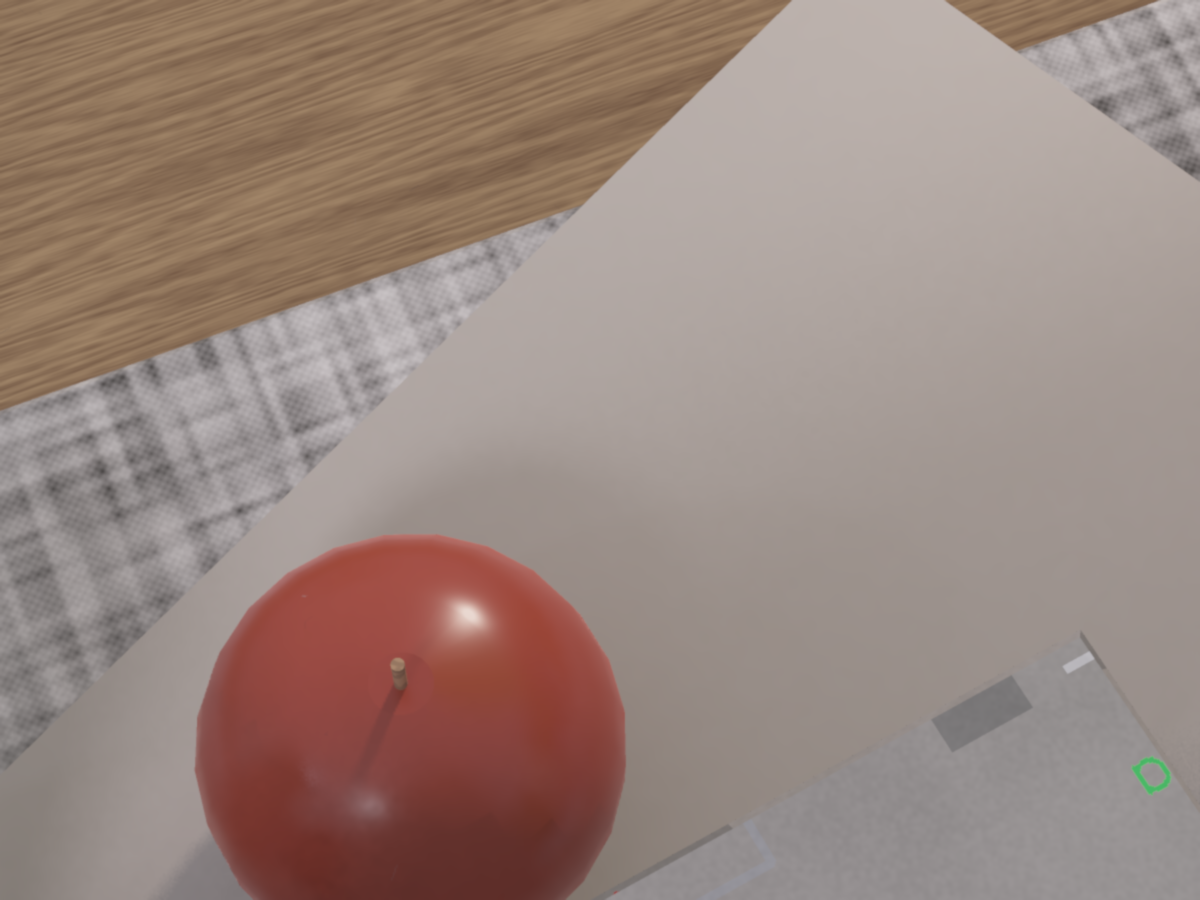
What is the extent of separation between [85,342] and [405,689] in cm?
94.9

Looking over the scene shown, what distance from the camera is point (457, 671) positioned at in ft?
1.517

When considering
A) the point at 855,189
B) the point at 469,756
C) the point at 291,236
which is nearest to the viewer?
the point at 469,756

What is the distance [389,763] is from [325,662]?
0.075ft

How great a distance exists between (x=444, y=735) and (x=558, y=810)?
0.088ft

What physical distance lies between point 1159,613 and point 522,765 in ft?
0.539

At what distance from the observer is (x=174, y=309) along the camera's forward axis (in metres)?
1.381

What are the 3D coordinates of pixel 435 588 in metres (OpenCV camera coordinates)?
(-0.031, 0.026, 0.472)

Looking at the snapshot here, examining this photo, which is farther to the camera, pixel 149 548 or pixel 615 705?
pixel 149 548

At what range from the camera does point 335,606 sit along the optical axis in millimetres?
471

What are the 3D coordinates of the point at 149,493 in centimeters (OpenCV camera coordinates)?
(-10.0, 1.0, 56.0)

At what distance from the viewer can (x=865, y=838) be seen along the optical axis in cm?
23.7

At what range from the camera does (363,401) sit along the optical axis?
0.570 metres

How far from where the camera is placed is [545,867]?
469 millimetres

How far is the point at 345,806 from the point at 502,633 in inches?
1.70

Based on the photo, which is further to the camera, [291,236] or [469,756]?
[291,236]

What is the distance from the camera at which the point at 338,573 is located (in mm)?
478

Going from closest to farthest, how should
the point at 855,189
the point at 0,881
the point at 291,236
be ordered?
the point at 0,881 → the point at 855,189 → the point at 291,236

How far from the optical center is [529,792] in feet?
1.516

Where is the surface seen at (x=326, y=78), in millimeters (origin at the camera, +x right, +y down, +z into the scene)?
(-156, -212, 1443)

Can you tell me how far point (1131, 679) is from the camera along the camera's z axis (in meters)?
0.544

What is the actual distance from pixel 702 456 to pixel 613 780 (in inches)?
4.12

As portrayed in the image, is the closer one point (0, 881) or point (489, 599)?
point (489, 599)
